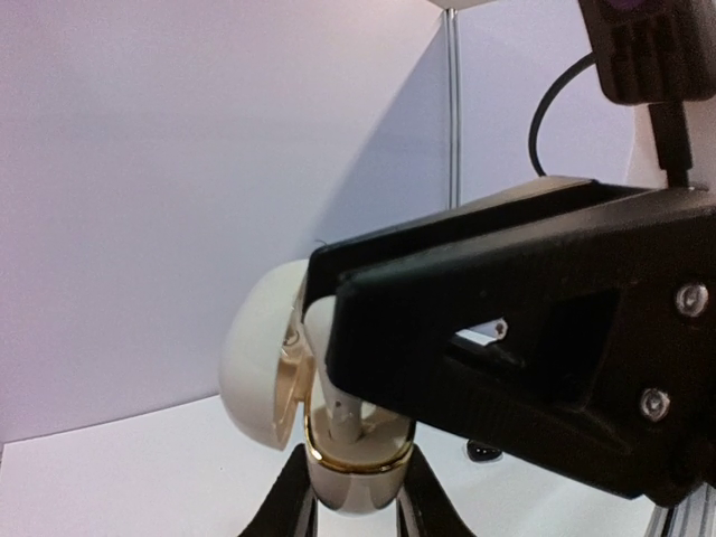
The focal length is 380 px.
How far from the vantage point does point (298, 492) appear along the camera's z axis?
0.070 metres

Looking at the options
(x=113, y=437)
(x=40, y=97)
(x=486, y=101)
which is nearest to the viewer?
(x=40, y=97)

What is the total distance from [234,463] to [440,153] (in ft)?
2.913

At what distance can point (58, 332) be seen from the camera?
0.472m

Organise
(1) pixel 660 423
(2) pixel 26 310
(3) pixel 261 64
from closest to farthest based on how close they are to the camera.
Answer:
(1) pixel 660 423 < (2) pixel 26 310 < (3) pixel 261 64

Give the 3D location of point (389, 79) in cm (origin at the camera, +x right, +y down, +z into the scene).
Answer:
(8.4, -43.9, 84.3)

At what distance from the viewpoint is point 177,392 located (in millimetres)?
624

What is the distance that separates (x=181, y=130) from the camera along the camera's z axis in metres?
0.563

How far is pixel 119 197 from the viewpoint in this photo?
20.28 inches

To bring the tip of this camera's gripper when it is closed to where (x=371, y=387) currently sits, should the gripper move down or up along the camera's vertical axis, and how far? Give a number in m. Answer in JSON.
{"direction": "up", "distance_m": 0.036}

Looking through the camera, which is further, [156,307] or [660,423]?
[156,307]

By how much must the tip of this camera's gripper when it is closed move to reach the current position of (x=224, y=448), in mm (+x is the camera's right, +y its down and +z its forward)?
(-202, 234, 428)

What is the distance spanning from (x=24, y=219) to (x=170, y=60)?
1.130 ft

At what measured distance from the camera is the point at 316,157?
74.8 centimetres

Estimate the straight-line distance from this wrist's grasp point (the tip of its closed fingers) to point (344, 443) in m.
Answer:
0.035

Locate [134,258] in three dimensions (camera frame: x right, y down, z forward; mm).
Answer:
(-356, -7, 548)

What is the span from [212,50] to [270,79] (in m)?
0.127

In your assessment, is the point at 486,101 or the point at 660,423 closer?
the point at 660,423

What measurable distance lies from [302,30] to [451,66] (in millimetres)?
500

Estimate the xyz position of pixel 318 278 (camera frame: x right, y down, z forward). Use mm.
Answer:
(-7, 3, 68)

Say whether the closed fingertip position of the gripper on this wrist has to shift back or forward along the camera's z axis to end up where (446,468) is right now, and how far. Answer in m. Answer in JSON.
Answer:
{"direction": "forward", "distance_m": 0.392}

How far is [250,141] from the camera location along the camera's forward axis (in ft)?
2.128

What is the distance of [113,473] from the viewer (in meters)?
0.420

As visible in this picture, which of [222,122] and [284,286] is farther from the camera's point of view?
[222,122]

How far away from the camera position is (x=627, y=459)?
52 mm

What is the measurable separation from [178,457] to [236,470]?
3.89 inches

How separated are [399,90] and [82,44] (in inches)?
27.65
